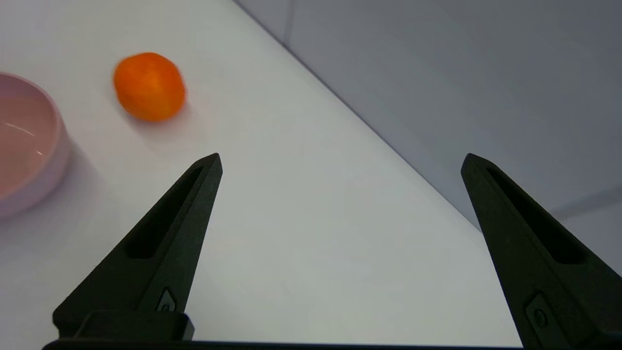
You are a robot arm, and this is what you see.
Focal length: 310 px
[request] Depth reading at the orange at (150, 86), in centimeters? No need to be exact. Don't use digits.
[reply] thirty-five centimetres
[request] What's the grasp width for the orange at (150, 86), in centimeters? No need to be exact. Don't use digits.
[reply] eight centimetres
